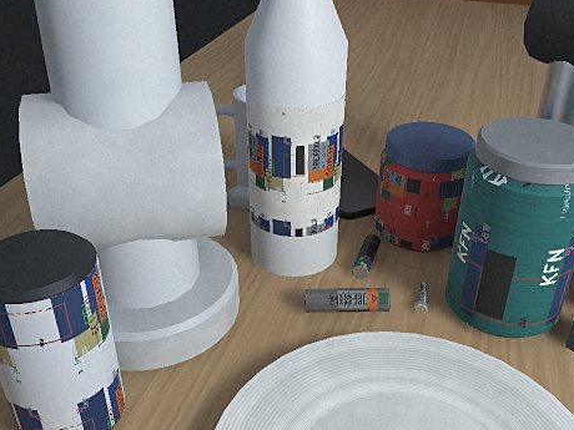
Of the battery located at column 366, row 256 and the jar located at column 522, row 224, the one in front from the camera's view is the jar.
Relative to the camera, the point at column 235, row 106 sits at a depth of 24 in.
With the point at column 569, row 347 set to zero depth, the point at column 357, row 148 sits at 11 in.
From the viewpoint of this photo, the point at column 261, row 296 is 20 in away.
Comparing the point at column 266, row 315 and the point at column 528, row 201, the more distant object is the point at column 266, row 315.
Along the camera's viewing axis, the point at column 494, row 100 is 35 in out.
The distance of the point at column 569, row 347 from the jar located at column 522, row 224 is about 4 in.
